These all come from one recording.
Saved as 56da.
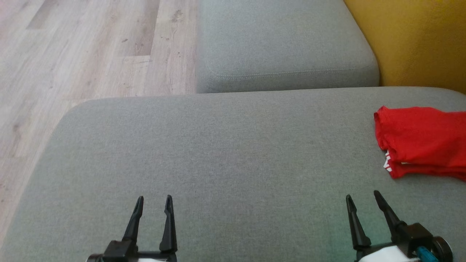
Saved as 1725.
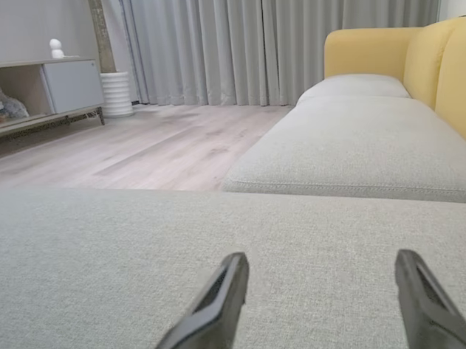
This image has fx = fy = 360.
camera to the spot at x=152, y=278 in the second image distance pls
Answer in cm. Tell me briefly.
Depth: 31.2 centimetres.
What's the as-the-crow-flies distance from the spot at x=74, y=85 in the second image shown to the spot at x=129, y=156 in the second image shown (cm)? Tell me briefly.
Just about 102.2 centimetres.
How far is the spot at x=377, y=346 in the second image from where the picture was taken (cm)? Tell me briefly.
20.6 centimetres, roughly.
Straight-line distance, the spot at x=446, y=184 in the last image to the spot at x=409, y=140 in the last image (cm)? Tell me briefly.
About 20.2 centimetres apart.
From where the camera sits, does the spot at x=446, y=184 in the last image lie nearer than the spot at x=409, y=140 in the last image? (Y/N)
Y.
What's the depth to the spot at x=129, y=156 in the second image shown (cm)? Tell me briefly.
Looks like 231.8 centimetres.
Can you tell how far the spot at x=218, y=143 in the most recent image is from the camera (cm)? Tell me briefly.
Roughly 247.7 centimetres.
